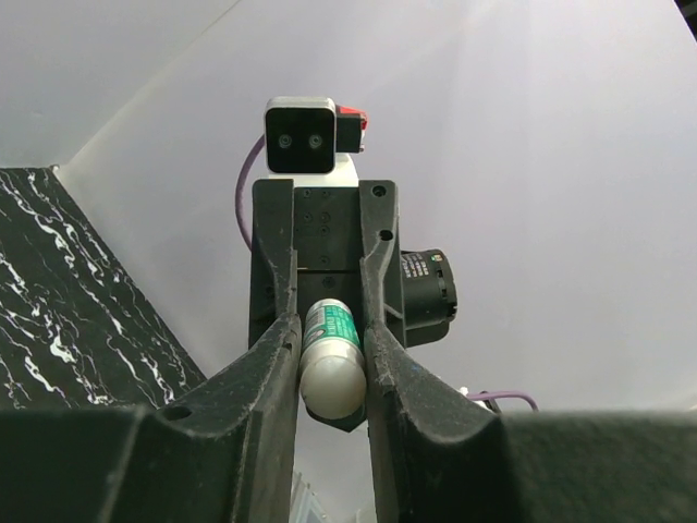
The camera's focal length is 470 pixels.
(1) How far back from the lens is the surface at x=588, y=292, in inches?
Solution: Maybe 31.1 in.
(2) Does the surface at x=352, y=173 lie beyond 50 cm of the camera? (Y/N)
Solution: N
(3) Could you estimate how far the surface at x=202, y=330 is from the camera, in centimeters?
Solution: About 89.7 cm from the camera.
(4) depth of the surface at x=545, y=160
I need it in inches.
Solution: Depth: 29.4 in.
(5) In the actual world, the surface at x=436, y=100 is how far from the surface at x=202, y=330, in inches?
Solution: Somewhere around 23.3 in.
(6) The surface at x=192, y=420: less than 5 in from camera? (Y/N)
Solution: Y
